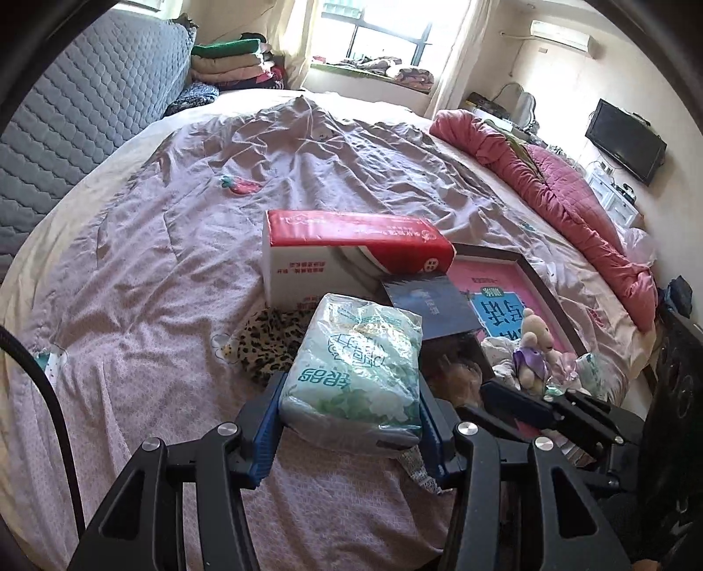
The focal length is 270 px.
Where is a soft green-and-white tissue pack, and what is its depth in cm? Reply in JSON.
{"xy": [350, 395], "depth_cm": 9.1}
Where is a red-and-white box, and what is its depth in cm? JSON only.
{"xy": [316, 252], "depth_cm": 20.5}
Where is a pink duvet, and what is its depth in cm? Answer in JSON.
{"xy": [565, 201], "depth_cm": 67.3}
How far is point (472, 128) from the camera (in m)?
0.882
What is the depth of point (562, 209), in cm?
66.3
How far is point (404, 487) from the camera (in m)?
0.166
